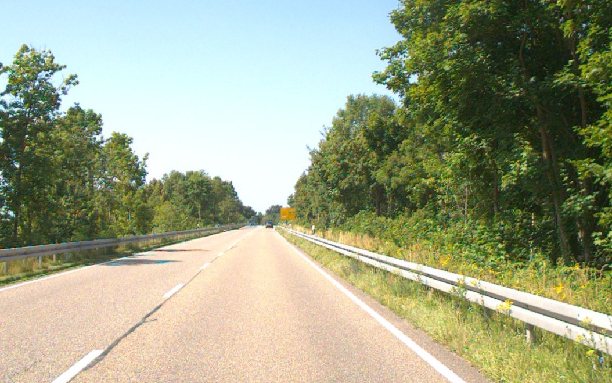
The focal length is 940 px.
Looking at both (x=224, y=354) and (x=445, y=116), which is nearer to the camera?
(x=224, y=354)

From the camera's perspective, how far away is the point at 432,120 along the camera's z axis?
91.7ft

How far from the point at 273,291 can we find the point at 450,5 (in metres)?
8.76

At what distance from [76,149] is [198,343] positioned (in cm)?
5739

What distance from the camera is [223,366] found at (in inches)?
390

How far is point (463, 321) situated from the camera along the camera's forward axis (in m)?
11.7

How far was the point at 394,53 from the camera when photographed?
2905cm

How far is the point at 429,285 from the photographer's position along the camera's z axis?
1650 cm

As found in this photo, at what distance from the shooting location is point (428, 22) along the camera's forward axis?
26949 millimetres

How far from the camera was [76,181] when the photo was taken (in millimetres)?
68254

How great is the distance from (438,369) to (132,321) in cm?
591

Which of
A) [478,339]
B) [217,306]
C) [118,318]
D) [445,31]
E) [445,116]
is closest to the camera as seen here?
[478,339]

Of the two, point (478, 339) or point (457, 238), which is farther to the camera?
point (457, 238)

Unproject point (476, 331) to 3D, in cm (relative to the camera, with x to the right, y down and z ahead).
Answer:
(198, 155, 1091)

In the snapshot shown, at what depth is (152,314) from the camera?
1525 centimetres

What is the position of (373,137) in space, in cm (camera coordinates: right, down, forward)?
(388, -295, 5398)

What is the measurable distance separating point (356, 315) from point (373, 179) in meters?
49.4

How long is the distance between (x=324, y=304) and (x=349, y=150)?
48448 mm

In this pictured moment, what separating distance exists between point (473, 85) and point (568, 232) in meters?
4.75

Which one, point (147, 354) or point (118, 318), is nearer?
point (147, 354)

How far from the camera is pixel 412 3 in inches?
958

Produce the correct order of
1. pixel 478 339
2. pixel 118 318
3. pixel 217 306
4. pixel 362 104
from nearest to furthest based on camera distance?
pixel 478 339 < pixel 118 318 < pixel 217 306 < pixel 362 104

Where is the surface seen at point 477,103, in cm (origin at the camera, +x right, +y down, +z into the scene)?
(485, -239, 2681)
